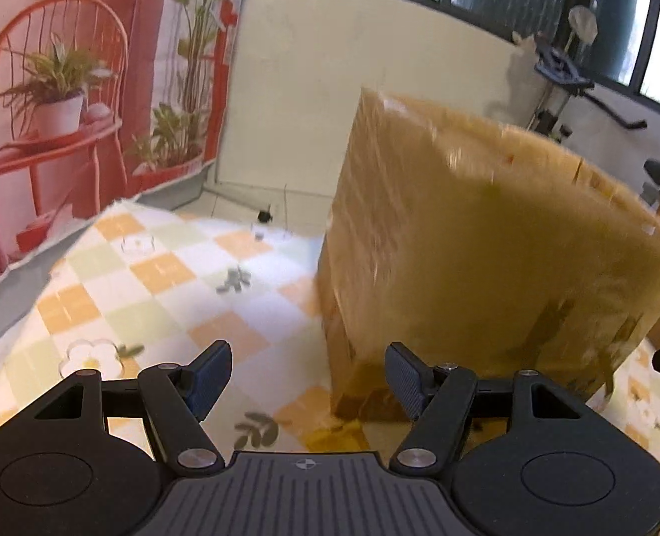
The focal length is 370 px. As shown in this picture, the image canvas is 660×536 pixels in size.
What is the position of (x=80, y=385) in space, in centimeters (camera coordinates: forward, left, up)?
(7.8, 6.5, -3.1)

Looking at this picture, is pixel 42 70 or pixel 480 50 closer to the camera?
pixel 42 70

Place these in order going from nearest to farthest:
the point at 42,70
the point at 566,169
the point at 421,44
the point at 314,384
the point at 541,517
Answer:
the point at 541,517
the point at 314,384
the point at 566,169
the point at 42,70
the point at 421,44

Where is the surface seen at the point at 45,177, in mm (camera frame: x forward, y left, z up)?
(662, 659, 209)

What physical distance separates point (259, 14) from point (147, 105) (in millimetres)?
697

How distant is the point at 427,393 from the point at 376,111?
0.712 feet

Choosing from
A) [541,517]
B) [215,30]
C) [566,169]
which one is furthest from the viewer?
[215,30]

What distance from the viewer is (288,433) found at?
0.259m

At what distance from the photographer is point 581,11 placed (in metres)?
1.217

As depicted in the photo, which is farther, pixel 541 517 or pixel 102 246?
pixel 102 246

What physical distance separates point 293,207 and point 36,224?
3.536 feet

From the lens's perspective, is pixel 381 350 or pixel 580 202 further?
pixel 381 350

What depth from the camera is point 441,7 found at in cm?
134.9

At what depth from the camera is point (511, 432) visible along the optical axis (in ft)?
0.215

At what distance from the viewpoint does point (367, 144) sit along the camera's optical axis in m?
0.271

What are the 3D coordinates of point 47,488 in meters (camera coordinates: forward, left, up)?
(0.041, 0.047, -0.038)

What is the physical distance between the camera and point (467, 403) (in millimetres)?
82

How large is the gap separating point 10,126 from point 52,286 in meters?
0.534

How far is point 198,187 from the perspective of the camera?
140.0 centimetres

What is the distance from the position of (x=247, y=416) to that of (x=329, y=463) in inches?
8.83

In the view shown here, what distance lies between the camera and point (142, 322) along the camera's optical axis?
11.86 inches

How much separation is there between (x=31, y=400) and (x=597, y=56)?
2264 mm

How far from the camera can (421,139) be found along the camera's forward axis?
182mm
